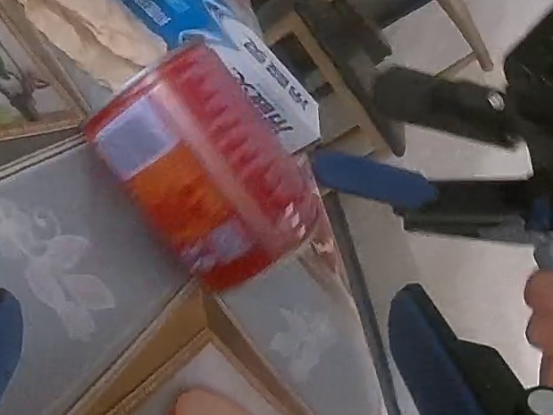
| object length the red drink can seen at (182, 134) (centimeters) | 8.7 |
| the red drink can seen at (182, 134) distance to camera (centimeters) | 19.9 |
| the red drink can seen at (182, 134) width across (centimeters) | 6.0 |
